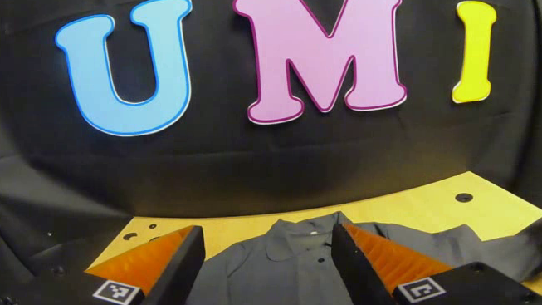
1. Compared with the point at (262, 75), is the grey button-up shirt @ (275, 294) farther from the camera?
no
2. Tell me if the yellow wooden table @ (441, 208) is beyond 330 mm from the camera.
yes
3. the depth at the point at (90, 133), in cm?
53.1
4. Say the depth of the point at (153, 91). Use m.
0.499
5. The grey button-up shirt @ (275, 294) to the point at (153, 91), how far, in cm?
51.1
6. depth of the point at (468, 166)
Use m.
0.676
